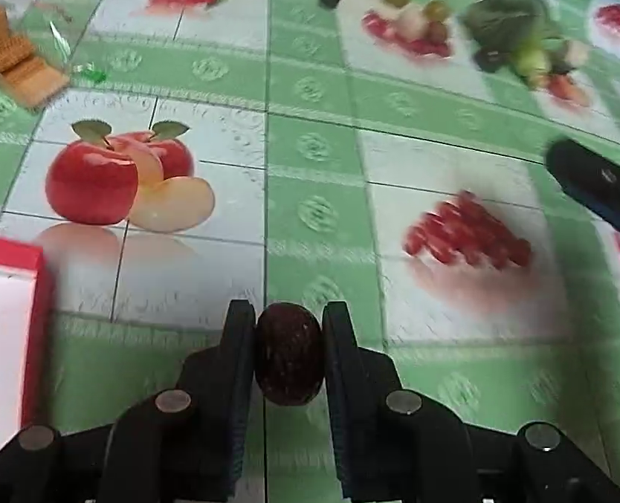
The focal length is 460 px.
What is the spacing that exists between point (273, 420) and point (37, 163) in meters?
0.175

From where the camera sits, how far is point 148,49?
272 mm

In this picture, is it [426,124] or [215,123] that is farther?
[426,124]

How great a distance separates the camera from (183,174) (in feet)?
0.757

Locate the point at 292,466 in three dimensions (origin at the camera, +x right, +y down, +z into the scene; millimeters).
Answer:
(-6, 89, 174)

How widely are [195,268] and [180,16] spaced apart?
8.15 inches

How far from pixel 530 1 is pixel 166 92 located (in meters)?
0.347

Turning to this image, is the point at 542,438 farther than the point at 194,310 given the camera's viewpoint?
No

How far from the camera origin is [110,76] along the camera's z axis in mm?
251

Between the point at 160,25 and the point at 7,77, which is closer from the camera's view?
the point at 7,77

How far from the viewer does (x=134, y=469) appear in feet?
0.205

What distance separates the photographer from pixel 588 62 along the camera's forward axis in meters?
0.474

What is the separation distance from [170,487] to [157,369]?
0.120 m

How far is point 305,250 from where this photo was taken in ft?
0.747

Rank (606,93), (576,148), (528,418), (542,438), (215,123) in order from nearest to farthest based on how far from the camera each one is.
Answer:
(542,438) → (576,148) → (528,418) → (215,123) → (606,93)

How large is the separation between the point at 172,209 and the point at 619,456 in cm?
29.3

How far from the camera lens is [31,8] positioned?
10.48 inches

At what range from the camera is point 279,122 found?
26.7 cm

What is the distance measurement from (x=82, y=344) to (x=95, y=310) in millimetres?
17

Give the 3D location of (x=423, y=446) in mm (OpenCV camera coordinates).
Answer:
(19, 33, 70)

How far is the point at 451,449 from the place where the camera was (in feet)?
0.227

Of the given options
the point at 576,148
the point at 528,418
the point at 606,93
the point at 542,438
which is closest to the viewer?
the point at 542,438

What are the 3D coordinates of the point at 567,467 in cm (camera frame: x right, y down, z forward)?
(4.1, 3.6, 5.9)
